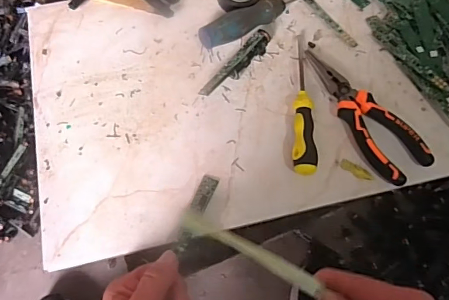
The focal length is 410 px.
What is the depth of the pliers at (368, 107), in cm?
41.9
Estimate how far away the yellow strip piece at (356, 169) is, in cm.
40.3
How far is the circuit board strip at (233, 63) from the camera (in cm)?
44.0
